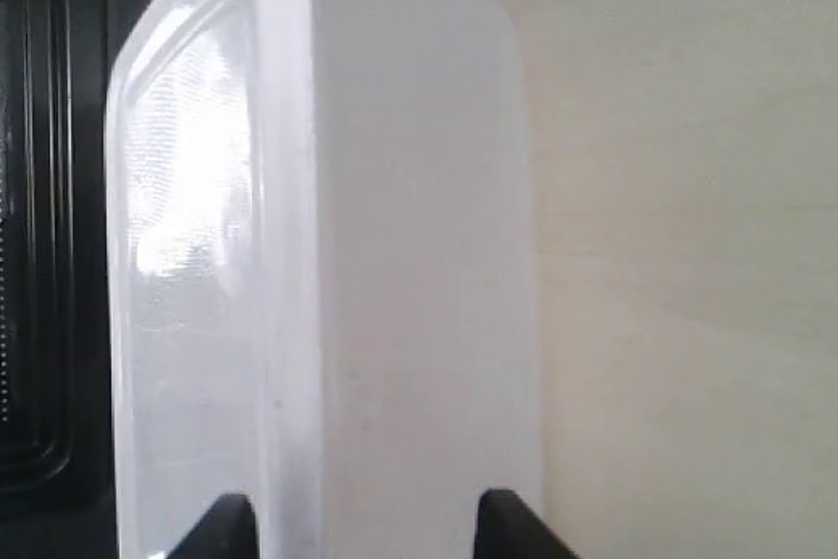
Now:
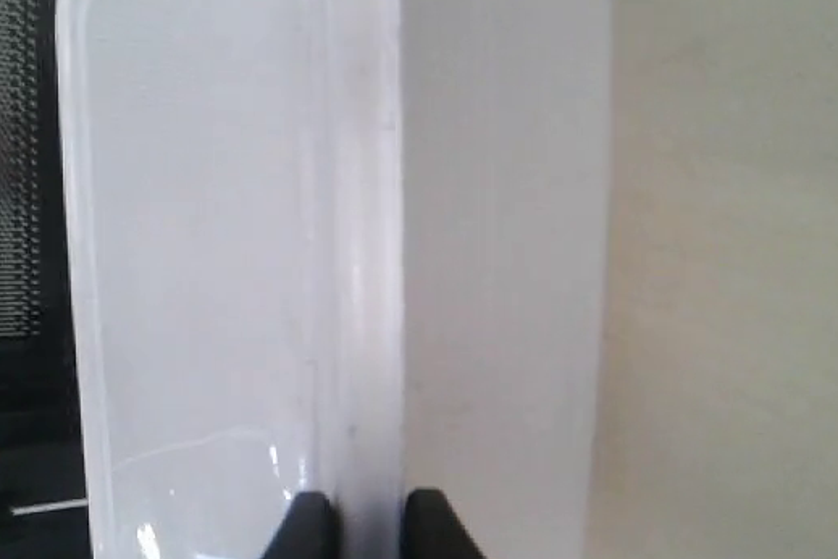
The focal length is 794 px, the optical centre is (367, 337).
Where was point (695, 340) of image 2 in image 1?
[487, 309]
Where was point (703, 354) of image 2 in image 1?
[494, 319]
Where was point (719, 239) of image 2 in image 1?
[491, 229]
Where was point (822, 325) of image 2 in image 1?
[554, 274]
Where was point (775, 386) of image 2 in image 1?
[537, 329]
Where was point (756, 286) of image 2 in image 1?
[516, 258]
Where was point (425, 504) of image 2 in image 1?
on the gripper
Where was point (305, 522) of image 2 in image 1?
on the gripper
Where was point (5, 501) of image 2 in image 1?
out of view
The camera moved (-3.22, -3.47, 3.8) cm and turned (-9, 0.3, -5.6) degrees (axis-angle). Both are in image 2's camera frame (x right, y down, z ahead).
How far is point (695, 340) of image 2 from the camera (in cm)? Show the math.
Match in image 1: (487, 309)
Lens distortion: small
With the camera's turn undone = (487, 309) rotated by (9, -0.3, 5.6) degrees = (493, 195)
Disparity in x = 493 - 695 = -202 px
Pixels from centre = 493 - 367 = 126 px
Depth = (focal length · move right - pixels from centre · move ahead) / disparity = (794 · (-3.22) - 126 · 3.8) / (-202) = (-2556.68 - 478.8) / (-202) = -3035.48 / (-202) = 15.0 cm
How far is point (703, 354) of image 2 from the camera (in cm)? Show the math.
Match in image 1: (494, 319)
Lens distortion: small
With the camera's turn undone = (494, 319) rotated by (9, -0.3, 5.6) degrees = (499, 206)
Disparity in x = 499 - 703 = -204 px
Pixels from centre = 499 - 367 = 132 px
Depth = (focal length · move right - pixels from centre · move ahead) / disparity = (794 · (-3.22) - 132 · 3.8) / (-204) = (-2556.68 - 501.6) / (-204) = -3058.28 / (-204) = 15.0 cm
